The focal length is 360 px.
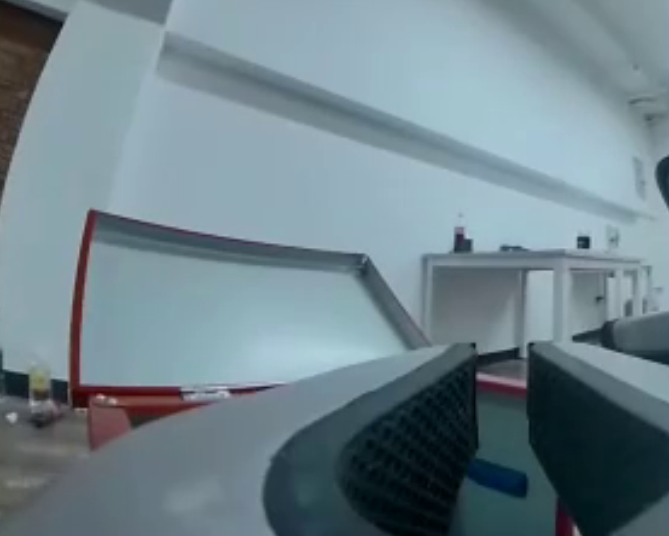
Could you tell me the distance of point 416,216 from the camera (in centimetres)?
218.6

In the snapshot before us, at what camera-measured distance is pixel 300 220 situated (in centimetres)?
191.6

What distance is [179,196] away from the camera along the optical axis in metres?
1.692

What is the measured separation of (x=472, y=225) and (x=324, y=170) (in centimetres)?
109.2

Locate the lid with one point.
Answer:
(199,324)

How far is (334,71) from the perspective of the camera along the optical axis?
1766 mm

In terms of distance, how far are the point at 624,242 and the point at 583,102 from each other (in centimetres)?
179.8

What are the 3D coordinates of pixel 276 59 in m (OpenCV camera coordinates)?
(-0.336, -0.951, 1.646)

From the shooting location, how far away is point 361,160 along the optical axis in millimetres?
2029

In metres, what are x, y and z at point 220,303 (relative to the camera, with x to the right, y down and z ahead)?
(-0.115, 0.037, 0.404)

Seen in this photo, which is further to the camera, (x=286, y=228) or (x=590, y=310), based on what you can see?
(x=590, y=310)

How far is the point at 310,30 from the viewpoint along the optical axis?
1693mm

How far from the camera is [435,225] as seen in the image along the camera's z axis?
7.380 ft

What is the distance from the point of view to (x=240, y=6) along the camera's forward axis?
1.546 metres

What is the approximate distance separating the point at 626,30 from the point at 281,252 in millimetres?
4122

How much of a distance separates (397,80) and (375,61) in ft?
0.560

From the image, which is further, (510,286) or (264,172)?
(510,286)

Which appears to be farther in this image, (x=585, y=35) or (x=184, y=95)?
(x=585, y=35)
